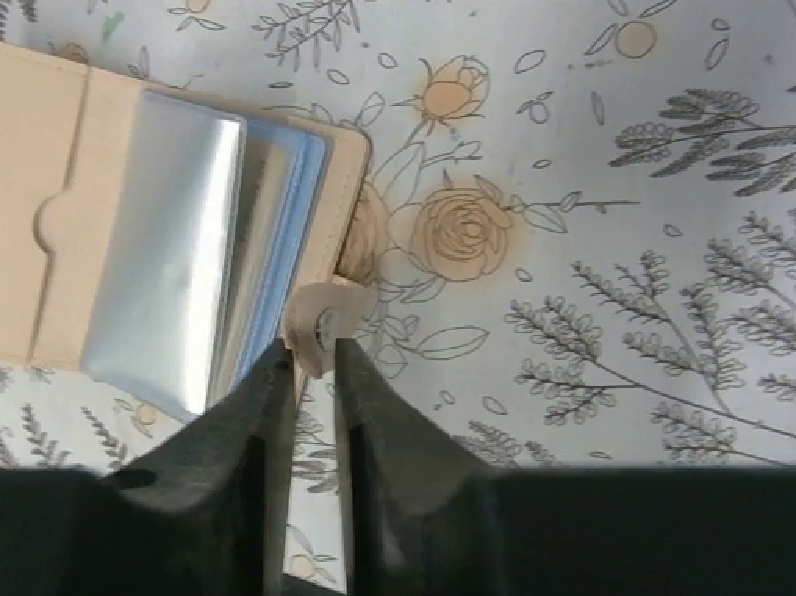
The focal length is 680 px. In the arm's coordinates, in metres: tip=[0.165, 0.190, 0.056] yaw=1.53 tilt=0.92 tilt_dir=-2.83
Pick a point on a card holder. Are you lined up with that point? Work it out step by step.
Card holder: at (0, 122)
Spot straight below the gripper: (390, 330)
Offset right in the image ≈ -0.118 m
Offset up in the image ≈ 0.065 m
Image right, in the arm's axes = (cos(yaw), sin(yaw)) = (cos(1.53), sin(1.53)) = (0.041, 0.999)
Image up, in the arm's axes = (-sin(yaw), cos(yaw)) = (-0.999, 0.041)
Move = offset right × image right + offset up × image up = -0.118 × (0.041, 0.999) + 0.065 × (-0.999, 0.041) = (-0.070, -0.115) m
New position = tip + move = (0.165, 0.190) + (-0.070, -0.115) = (0.095, 0.075) m
Length of the move = √((-0.070)² + (-0.115)²) = 0.135 m
Lined up (within 0.02 m)? 0.135 ≥ 0.02, so no
